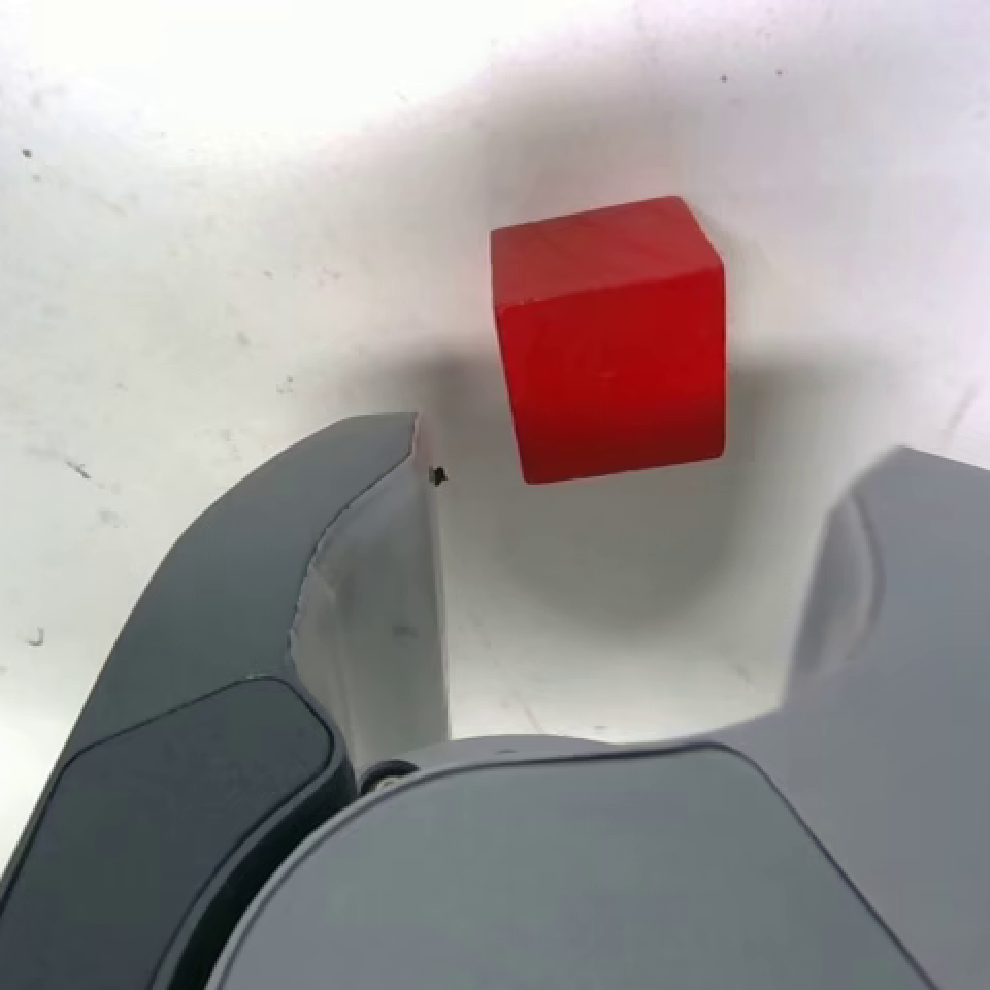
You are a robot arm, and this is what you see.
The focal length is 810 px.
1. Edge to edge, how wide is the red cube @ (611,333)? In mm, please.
38 millimeters.
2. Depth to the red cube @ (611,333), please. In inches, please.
5.5 inches.
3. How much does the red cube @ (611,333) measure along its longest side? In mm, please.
54 millimeters.
